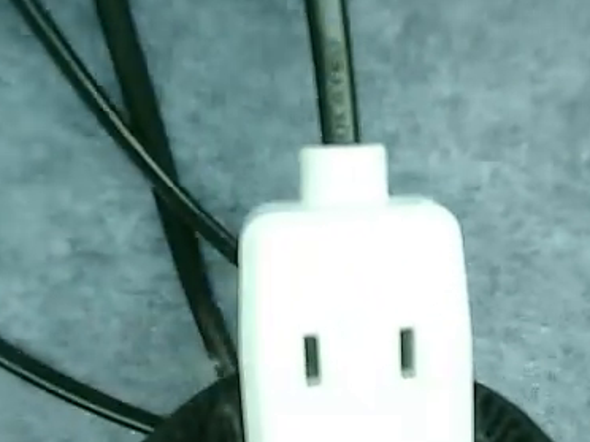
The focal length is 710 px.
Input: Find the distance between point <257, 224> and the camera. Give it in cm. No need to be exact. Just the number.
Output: 9
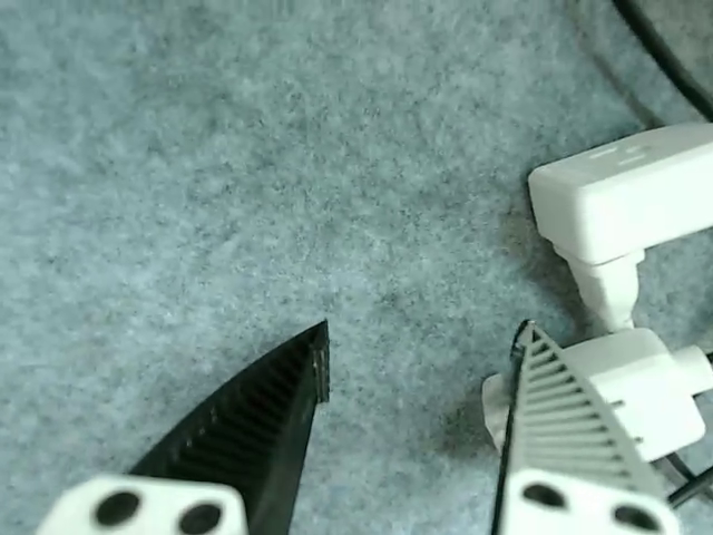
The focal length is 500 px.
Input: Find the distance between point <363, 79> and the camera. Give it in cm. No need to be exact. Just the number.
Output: 13
